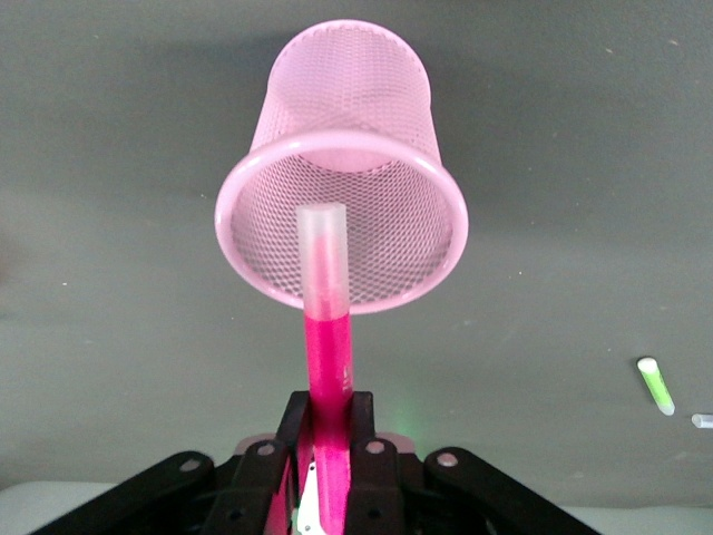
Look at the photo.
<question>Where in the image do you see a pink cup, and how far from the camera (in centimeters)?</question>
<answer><345, 89>, 15.2 cm</answer>
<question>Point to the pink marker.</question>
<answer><328, 333></answer>
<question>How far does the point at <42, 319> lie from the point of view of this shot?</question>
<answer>around 37.0 cm</answer>
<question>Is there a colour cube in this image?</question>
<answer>no</answer>
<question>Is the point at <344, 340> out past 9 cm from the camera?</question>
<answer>yes</answer>
